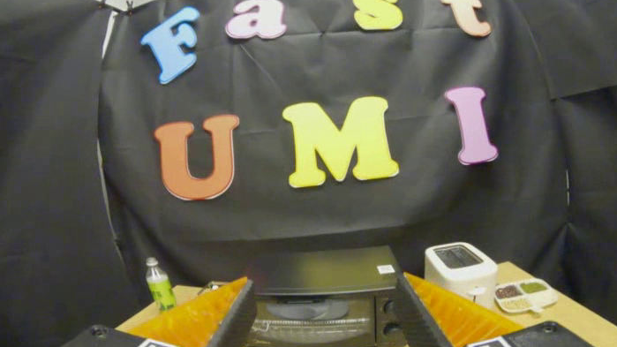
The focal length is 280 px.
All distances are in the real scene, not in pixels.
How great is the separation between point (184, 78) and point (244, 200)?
0.570 meters

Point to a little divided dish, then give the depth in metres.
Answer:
[525, 296], 0.480 metres

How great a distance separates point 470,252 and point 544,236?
2.065ft

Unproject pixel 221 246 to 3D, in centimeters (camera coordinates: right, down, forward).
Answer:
(-28.6, 27.2, 86.5)

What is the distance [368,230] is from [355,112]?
1.436 ft

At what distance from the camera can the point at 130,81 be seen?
0.926 m

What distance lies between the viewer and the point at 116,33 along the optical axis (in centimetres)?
92.1

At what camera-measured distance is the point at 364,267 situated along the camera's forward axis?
52.2cm

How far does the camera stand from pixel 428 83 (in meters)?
0.887

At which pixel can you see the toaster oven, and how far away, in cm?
[324, 300], 43.4 cm

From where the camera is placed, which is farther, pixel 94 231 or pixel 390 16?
pixel 390 16

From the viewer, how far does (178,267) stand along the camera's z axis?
87.7 cm

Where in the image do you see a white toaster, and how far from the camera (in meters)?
(460,267), 0.480 meters

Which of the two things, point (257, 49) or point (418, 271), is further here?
point (257, 49)

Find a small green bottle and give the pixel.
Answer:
(159, 283)

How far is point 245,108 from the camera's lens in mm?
913

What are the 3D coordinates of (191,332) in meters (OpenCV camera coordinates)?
(-0.046, 0.070, 0.086)

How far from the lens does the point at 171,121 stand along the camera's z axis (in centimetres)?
92.0

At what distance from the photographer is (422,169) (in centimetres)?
85.7

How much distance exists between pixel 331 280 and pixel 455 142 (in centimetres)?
67.3

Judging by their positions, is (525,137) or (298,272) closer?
(298,272)
